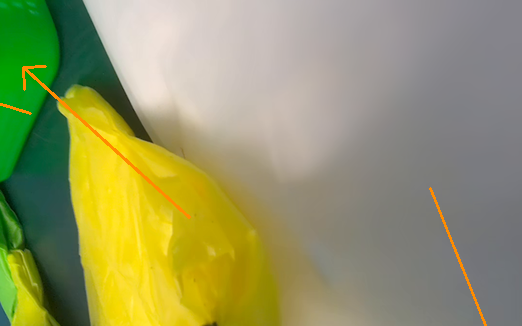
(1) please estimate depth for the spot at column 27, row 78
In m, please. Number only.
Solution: 0.233
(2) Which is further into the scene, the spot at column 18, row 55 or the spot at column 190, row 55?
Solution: spot at column 18, row 55
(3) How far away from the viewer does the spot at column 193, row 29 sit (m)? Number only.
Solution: 0.106
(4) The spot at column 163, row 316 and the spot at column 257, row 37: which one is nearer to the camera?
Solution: spot at column 257, row 37
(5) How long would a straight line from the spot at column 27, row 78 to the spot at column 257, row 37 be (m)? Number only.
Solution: 0.233
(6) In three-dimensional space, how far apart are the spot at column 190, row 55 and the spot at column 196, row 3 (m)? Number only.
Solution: 0.016
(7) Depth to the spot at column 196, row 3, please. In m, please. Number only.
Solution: 0.102
